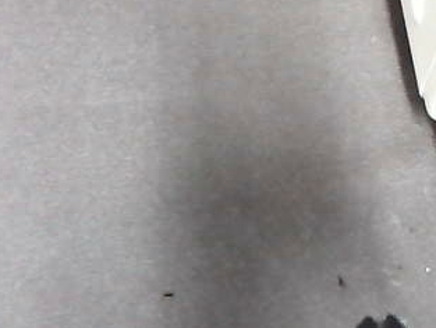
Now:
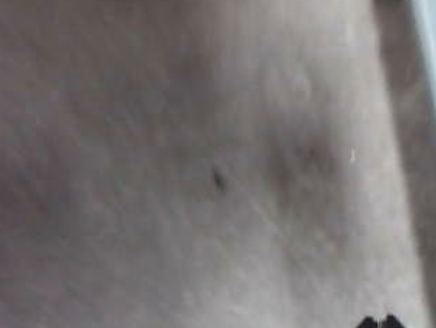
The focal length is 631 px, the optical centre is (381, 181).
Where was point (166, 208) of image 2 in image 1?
[308, 298]
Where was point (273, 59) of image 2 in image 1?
[377, 207]
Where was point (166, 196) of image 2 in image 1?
[309, 290]
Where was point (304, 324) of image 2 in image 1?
out of view
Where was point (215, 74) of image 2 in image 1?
[341, 216]
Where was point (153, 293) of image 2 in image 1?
out of view
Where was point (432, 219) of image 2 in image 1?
out of view
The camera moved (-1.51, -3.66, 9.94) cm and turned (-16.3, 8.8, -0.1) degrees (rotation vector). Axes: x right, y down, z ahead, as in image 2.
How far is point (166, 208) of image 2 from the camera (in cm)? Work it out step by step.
Same point in image 1: (308, 298)
Lens distortion: small
Without the rotation = (308, 298) rotated by (16.3, -8.8, 0.1) degrees = (208, 117)
Shift in y = 117 - 208 = -91 px
Pixels from centre = 117 - 181 = -64 px
Depth = (focal length * move down - pixels from centre * move ahead) / shift = (631 * (-3.66) - (-64) * 9.94) / (-91) = (-2309.46 - (-636.16)) / (-91) = -1673.3 / (-91) = 18.4 cm
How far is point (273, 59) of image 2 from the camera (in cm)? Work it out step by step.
Same point in image 1: (377, 207)
Lens distortion: small
Without the rotation = (377, 207) rotated by (16.3, -8.8, 0.1) degrees = (277, 23)
Shift in y = 23 - 59 = -36 px
Pixels from centre = 23 - 181 = -158 px
Depth = (focal length * move down - pixels from centre * move ahead) / shift = (631 * (-3.66) - (-158) * 9.94) / (-36) = (-2309.46 - (-1570.52)) / (-36) = -738.94 / (-36) = 20.5 cm
